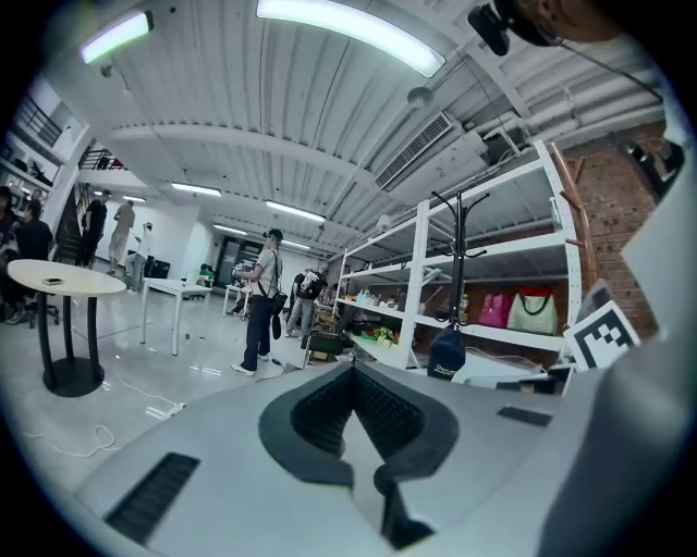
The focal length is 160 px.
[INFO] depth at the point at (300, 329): 144.1 in
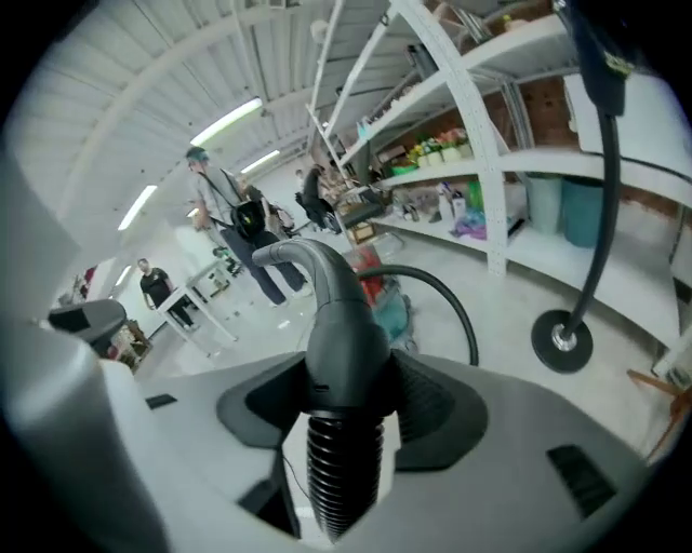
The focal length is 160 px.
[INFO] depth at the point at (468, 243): 33.8 in
